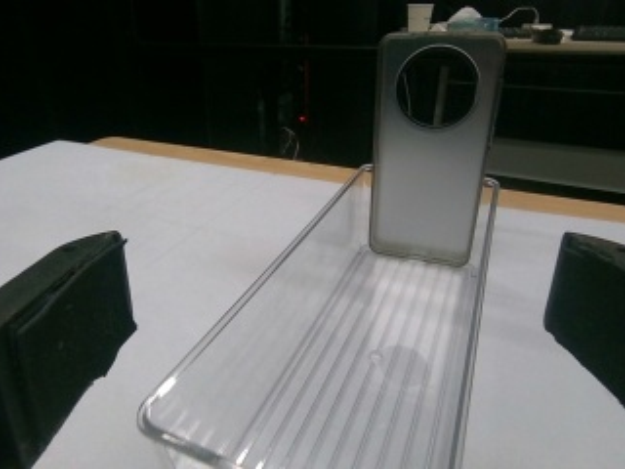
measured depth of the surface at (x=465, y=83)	165.2 centimetres
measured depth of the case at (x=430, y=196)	32.4 centimetres
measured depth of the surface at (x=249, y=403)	21.8 centimetres
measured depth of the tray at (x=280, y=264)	21.9 centimetres
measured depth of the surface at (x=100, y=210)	44.7 centimetres
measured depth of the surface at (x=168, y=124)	162.6 centimetres
